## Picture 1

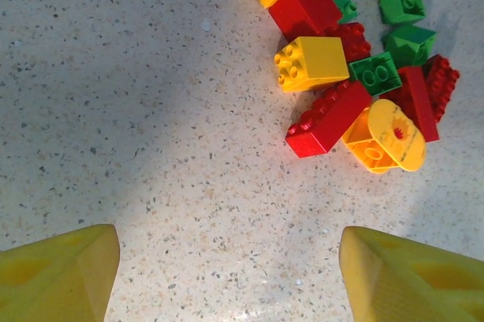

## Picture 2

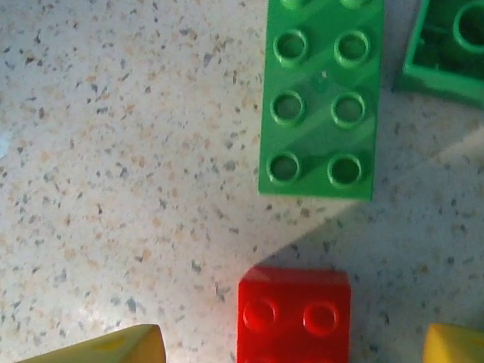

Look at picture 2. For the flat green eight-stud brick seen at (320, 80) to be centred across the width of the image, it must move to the left.
